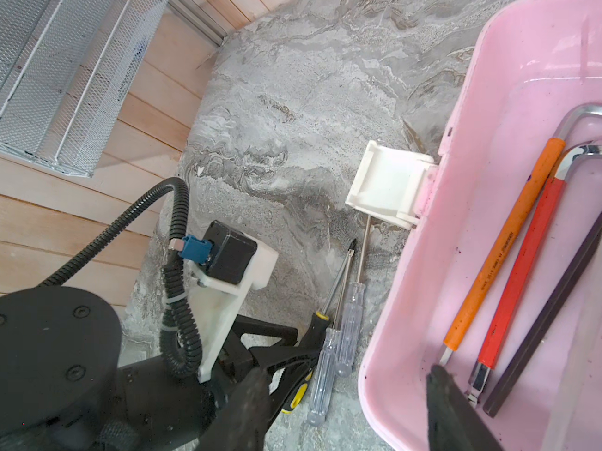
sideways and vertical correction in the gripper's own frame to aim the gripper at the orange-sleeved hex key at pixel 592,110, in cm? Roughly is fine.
Go 18 cm right and 5 cm up.
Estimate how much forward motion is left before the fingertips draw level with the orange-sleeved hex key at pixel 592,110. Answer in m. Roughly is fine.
Looks like 0.16 m.
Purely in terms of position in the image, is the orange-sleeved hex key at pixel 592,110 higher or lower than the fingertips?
In the image, the orange-sleeved hex key at pixel 592,110 appears higher than the fingertips.
